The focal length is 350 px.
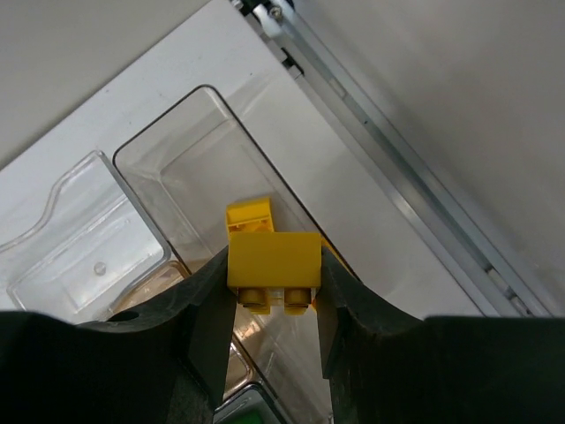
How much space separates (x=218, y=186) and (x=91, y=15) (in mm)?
137

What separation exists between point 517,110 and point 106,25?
29.3cm

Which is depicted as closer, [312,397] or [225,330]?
[225,330]

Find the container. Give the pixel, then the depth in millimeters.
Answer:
(194, 185), 266 millimeters

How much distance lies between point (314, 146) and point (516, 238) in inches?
7.24

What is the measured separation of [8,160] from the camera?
283 mm

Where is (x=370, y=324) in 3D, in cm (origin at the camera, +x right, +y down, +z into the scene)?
(1.6, 2.3, 6.8)

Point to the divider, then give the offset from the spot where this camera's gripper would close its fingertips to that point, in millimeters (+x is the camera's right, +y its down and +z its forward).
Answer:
(146,208), offset (-81, -20, 60)

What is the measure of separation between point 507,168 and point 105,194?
12.45 inches

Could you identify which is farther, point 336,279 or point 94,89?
point 94,89

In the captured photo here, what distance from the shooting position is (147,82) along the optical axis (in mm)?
275

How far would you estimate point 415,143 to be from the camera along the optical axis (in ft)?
0.98

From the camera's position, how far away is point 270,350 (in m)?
0.25

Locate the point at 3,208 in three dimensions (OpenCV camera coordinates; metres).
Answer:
(-0.235, 0.000, 0.280)

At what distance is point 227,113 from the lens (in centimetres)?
26.8

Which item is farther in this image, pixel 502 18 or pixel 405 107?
pixel 405 107

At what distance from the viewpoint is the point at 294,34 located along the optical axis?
306 millimetres

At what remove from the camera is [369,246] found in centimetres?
25.3

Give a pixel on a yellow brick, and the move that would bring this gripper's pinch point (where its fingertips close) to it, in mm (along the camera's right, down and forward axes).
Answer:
[274, 261], offset (0, -1, -30)

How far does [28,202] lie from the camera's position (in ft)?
0.91
